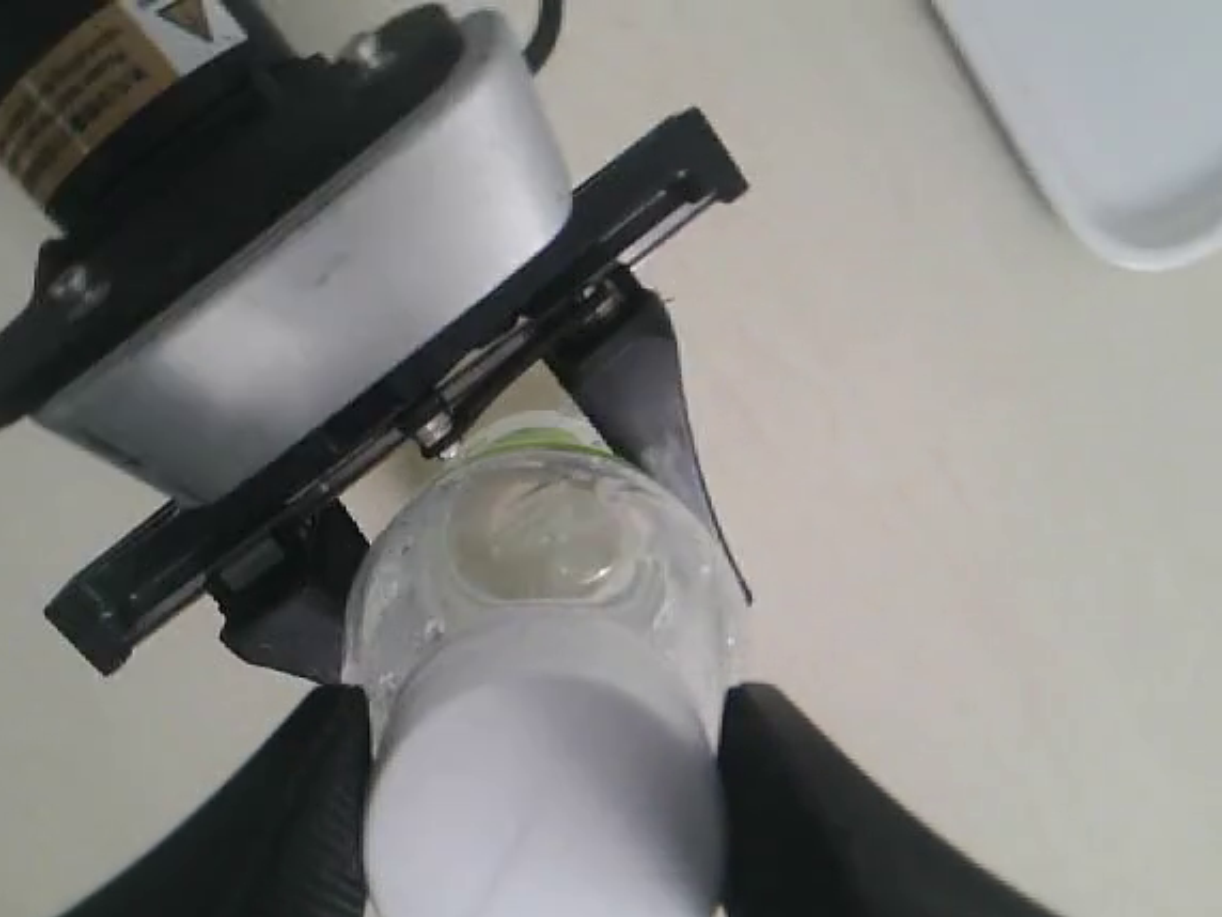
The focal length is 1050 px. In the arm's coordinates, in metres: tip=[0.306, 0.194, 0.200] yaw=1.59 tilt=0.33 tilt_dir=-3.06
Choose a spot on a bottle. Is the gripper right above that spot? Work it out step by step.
Bottle: at (498, 896)
Going straight down, the gripper lands at: (541, 555)
Error right in the image ≈ -0.004 m
Error up in the image ≈ 0.005 m (as if seen from straight overhead; perspective puts the point's pixel below the landing spot)
Image right, in the arm's axes = (cos(yaw), sin(yaw)) = (cos(1.59), sin(1.59)) = (-0.019, 1.000)
Image up, in the arm's axes = (-sin(yaw), cos(yaw)) = (-1.000, -0.019)
Move = error right × image right + error up × image up = -0.004 × (-0.019, 1.000) + 0.005 × (-1.000, -0.019) = (-0.005, -0.004) m
New position = tip + move = (0.306, 0.194) + (-0.005, -0.004) = (0.301, 0.190) m
Length of the move = √((-0.005)² + (-0.004)²) = 0.006 m
Lined up (within 0.02 m)? 0.006 < 0.02, so yes
